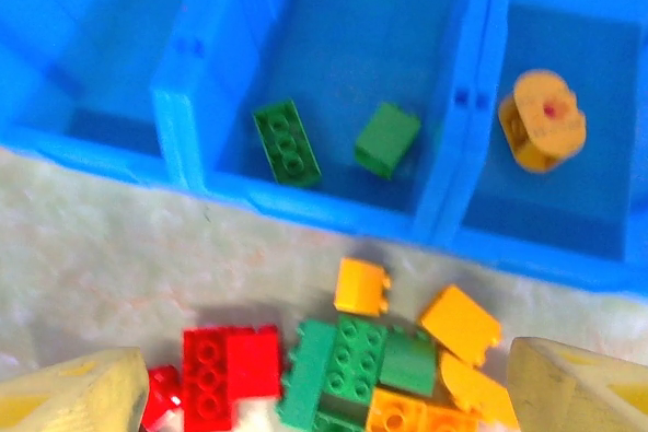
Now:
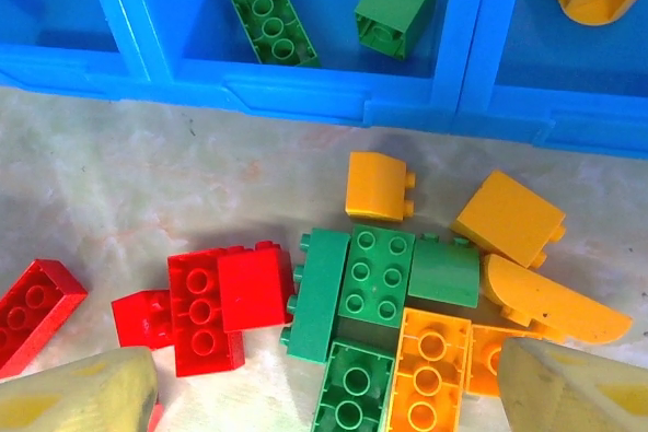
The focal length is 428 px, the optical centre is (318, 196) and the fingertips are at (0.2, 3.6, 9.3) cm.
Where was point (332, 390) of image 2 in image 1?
out of view
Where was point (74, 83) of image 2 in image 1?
[113, 172]
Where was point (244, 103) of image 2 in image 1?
[259, 209]
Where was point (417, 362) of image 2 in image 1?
out of view
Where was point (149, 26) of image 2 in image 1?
[196, 152]
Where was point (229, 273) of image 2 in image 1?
[235, 350]
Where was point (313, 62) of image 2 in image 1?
[318, 182]
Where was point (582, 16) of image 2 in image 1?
[527, 164]
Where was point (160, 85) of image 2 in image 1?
[194, 191]
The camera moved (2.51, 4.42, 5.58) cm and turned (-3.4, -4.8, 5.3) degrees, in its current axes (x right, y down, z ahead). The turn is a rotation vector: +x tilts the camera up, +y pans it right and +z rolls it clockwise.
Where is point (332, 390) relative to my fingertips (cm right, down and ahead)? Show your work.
Same point in image 1: out of view, so can't triangulate
Estimated depth ≈ 21.0 cm
Right of the camera = (x − centre x) × depth ÷ focal length = (332 − 318) × 21.0 ÷ 428 = 0.7 cm
Down from the camera = (y − centre y) × depth ÷ focal length = (390 − 196) × 21.0 ÷ 428 = 9.5 cm
Offset = (right, down, depth) − fingertips = (0.7, 9.5, 21.0) − (0.2, 3.6, 9.3) = (0.5, 5.9, 11.7) cm
Is that point where the fingertips would close? no
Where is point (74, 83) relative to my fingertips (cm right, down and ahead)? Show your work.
Same point in image 1: (113, 172)
Lens distortion: small
Without the rotation = (113, 172) rotated by (3.4, 4.8, -5.3) degrees = (152, 165)
Shift in y = 165 − 83 = 82 px
Pixels from centre = 165 − 196 = -31 px
Depth = (focal length × move down − pixels from centre × move ahead) ÷ shift = (428 × 4.42 − (-31) × 5.58) ÷ 82 = (1891.76 − (-172.98)) ÷ 82 = 2064.74 ÷ 82 = 25.2 cm
Right of the camera ≈ -14.6 cm
Down from the camera ≈ -6.7 cm
Offset = (right, down, depth) − fingertips = (-14.6, -6.7, 25.2) − (0.2, 3.6, 9.3) = (-14.8, -10.3, 15.9) cm
Is that point where the fingertips would close? no
